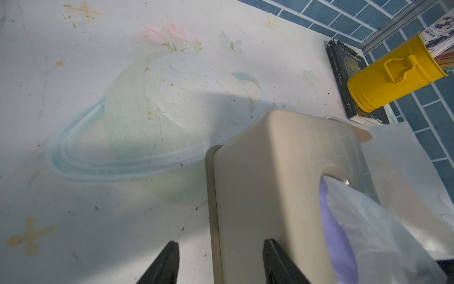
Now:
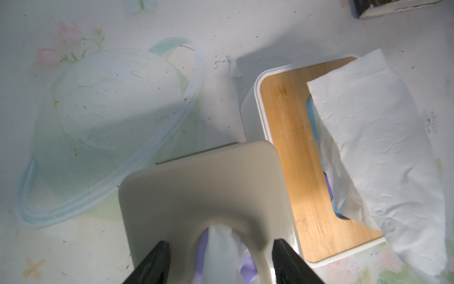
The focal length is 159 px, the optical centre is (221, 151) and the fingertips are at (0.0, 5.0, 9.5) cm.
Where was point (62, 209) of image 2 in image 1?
[111, 167]
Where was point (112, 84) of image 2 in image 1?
[199, 80]
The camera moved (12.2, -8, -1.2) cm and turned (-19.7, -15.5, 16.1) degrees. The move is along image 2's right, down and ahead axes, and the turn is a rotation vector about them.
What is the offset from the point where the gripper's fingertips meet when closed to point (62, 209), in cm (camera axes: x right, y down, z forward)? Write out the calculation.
Match in image 1: (111, 167)
Lens distortion: small
Corrected for the turn = (111, 167) rotated by (19.7, 15.5, -16.1) degrees = (166, 134)
Shift in x = 166 - 62 = 104 px
Pixels from centre = 166 - 221 = -55 px
Depth = (focal length * move right - pixels from centre * move ahead) / shift = (159 * 12.2 - (-55) * (-1.2)) / 104 = (1939.8 - 66) / 104 = 1873.8 / 104 = 18.0 cm
Right of the camera: about -18.0 cm
Down from the camera: about 6.1 cm
From the fingertips = (right, down, depth) - fingertips = (-18.0, 6.1, 18.0) - (0.0, 5.0, 9.5) = (-18.0, 1.1, 8.5) cm
Between the fingers? no
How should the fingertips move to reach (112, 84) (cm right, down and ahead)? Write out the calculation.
Match in image 1: (199, 80)
Lens distortion: small
Corrected for the turn = (199, 80) rotated by (19.7, 15.5, -16.1) degrees = (210, 8)
Shift in x = 210 - 112 = 98 px
Pixels from centre = 210 - 221 = -11 px
Depth = (focal length * move right - pixels from centre * move ahead) / shift = (159 * 12.2 - (-11) * (-1.2)) / 98 = (1939.8 - 13.2) / 98 = 1926.6 / 98 = 19.7 cm
Right of the camera: about -13.5 cm
Down from the camera: about -7.9 cm
From the fingertips = (right, down, depth) - fingertips = (-13.5, -7.9, 19.7) - (0.0, 5.0, 9.5) = (-13.5, -12.9, 10.2) cm
Between the fingers? no
